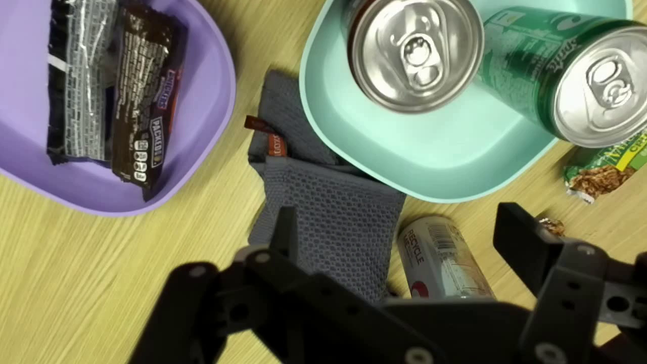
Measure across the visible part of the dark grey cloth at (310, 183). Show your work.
True size: about 11.5 cm
Opposite edges: (259, 172), (402, 204)
Apparent size = sqrt((402 - 259)^2 + (204 - 172)^2) = 147 px
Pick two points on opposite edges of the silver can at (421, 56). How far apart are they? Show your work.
True size: about 5.6 cm
Opposite edges: (349, 56), (481, 56)
Apparent size = 481 - 349 = 132 px
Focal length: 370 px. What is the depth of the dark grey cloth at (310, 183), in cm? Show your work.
Depth = focal length * true size / apparent size = 370 * 11.5 / 147 = 28.9 cm
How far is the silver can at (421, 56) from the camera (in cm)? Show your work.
Depth = focal length * true size / apparent size = 370 * 5.6 / 132 = 15.7 cm
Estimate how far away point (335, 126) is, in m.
0.27
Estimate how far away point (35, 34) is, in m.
0.24
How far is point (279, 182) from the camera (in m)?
0.28
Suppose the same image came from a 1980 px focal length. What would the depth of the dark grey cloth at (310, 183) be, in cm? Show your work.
Depth = focal length * true size / apparent size = 1980 * 11.5 / 147 = 154.9 cm
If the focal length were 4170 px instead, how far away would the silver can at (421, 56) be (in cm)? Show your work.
Depth = focal length * true size / apparent size = 4170 * 5.6 / 132 = 176.9 cm
